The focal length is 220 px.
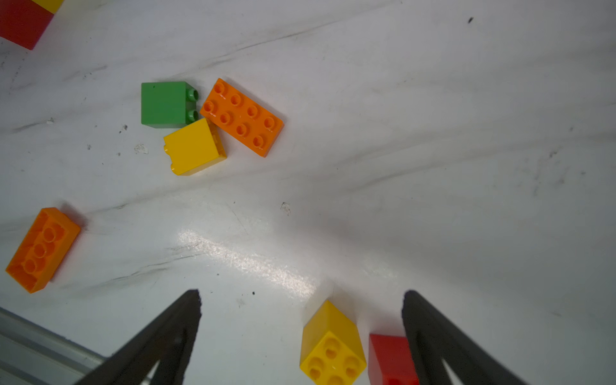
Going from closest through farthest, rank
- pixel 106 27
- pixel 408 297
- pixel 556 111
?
pixel 408 297
pixel 556 111
pixel 106 27

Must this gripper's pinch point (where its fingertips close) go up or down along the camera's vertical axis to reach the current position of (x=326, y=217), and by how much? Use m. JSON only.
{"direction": "up", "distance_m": 0.026}

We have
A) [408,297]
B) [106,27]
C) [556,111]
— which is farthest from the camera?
[106,27]

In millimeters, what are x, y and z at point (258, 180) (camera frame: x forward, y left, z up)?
(184, 37, 3)

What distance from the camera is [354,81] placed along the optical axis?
0.582ft

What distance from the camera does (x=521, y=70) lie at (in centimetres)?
16.8

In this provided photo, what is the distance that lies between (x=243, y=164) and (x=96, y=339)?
204mm

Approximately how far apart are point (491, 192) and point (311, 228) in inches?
5.69

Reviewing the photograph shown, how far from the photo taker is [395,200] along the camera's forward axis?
17.5cm

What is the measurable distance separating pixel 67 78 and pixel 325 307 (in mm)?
298

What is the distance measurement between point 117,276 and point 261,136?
7.00 inches

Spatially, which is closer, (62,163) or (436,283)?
(436,283)

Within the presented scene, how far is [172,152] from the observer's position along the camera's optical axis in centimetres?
17.4

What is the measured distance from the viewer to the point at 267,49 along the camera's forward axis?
0.184 m

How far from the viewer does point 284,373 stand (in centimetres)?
18.3

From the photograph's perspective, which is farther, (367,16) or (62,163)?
(62,163)

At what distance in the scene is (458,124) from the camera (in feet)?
0.562

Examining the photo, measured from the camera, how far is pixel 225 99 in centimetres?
17.7

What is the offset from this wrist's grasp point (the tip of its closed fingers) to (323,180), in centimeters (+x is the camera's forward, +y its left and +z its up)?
(8.4, -1.9, 5.4)

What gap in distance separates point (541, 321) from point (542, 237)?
6.1 centimetres

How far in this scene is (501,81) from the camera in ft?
0.554

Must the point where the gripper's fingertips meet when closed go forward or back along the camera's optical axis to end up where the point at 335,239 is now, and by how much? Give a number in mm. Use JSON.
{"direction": "forward", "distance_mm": 84}

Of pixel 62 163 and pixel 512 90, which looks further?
pixel 62 163

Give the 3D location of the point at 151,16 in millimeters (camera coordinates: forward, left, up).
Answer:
(191, 133, 139)

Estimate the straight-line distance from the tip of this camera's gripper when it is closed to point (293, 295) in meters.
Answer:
0.095

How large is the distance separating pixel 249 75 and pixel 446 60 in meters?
0.162

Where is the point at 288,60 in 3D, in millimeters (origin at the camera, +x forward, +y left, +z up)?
(182, 10, 98)
